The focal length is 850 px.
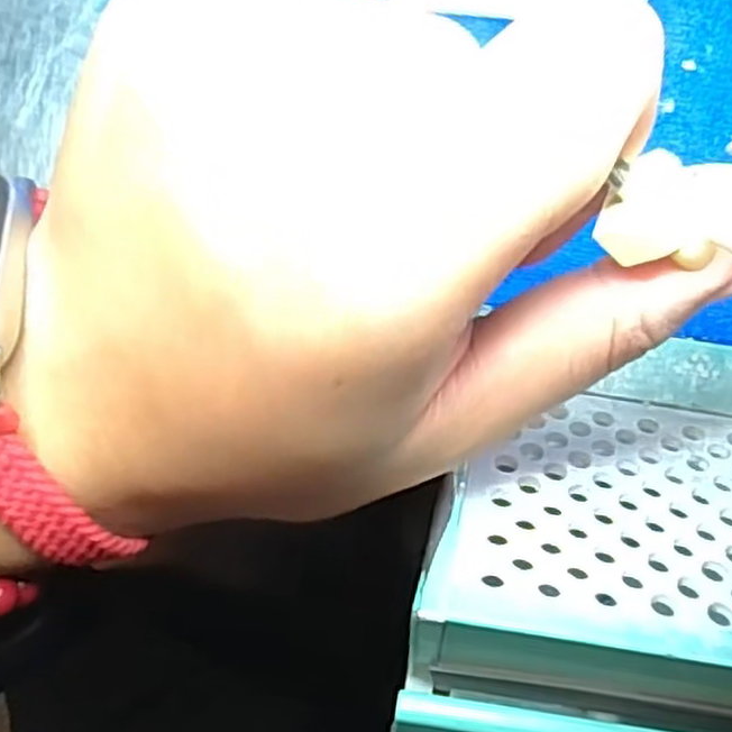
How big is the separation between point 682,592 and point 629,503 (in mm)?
23

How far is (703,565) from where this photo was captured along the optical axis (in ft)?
0.488

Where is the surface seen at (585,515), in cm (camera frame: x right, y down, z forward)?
(4.3, 2.9, 15.9)

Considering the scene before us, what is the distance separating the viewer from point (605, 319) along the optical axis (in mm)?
127

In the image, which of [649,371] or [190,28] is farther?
[649,371]

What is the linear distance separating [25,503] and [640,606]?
0.108 metres

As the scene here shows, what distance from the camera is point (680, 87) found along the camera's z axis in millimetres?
195

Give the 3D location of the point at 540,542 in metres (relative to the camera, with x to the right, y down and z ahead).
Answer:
(0.033, 0.033, 0.153)

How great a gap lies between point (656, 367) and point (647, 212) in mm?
75

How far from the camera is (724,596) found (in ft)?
0.468

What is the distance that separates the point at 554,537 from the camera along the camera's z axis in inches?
6.09

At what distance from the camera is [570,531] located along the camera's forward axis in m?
0.156

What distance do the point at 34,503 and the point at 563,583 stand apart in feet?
0.306

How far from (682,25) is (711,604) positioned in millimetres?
133

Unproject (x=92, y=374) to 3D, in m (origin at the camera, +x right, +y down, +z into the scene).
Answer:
(-0.043, 0.002, 0.143)

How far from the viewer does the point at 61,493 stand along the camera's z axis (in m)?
0.156

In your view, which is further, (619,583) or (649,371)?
(649,371)

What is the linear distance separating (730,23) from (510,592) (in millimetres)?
143

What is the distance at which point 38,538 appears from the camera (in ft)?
0.524

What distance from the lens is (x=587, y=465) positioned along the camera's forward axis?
6.67 inches
